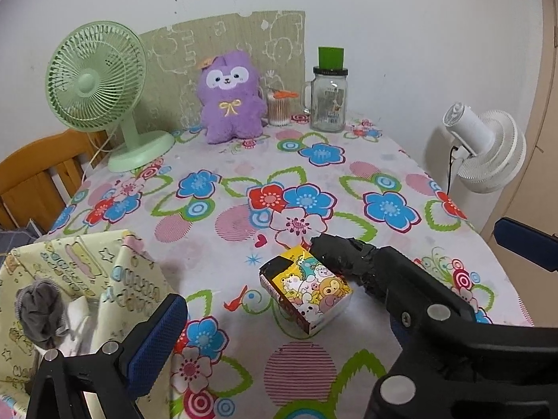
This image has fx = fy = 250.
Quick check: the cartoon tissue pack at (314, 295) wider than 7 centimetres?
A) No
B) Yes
A)
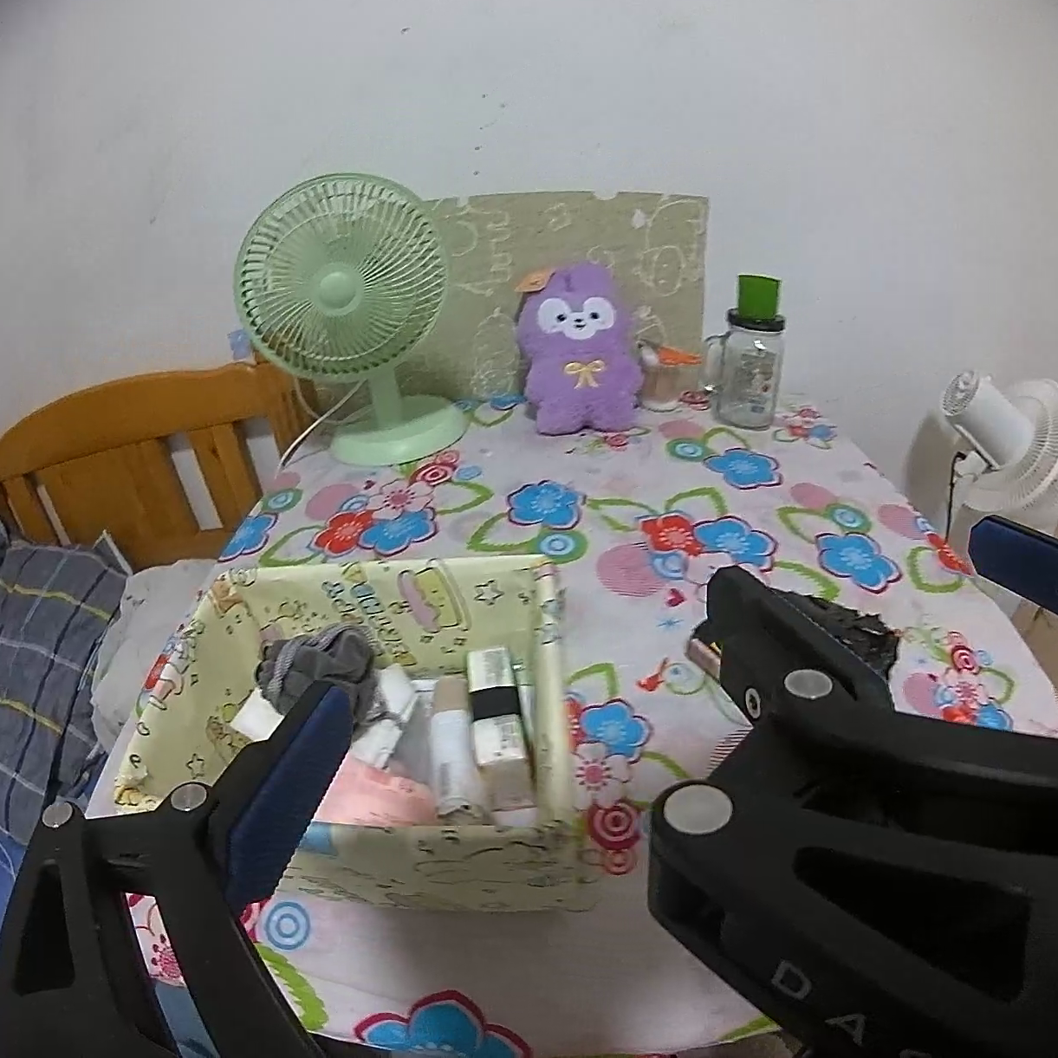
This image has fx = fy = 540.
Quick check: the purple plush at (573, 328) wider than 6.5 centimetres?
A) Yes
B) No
A)
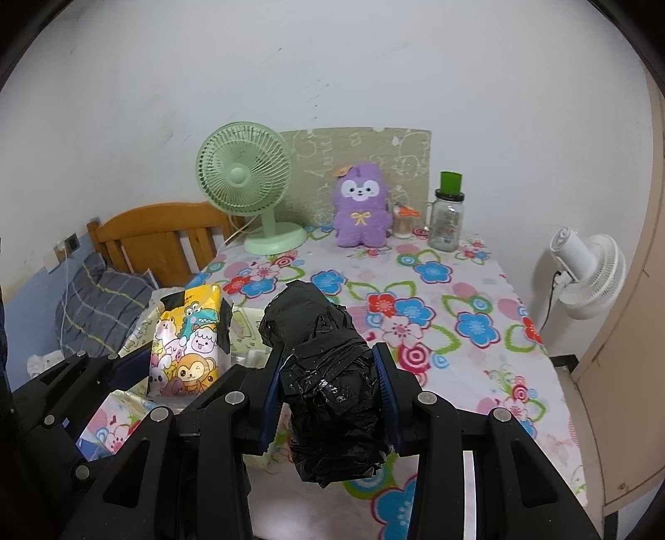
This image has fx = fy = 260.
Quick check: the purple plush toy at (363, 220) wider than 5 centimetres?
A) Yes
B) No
A)
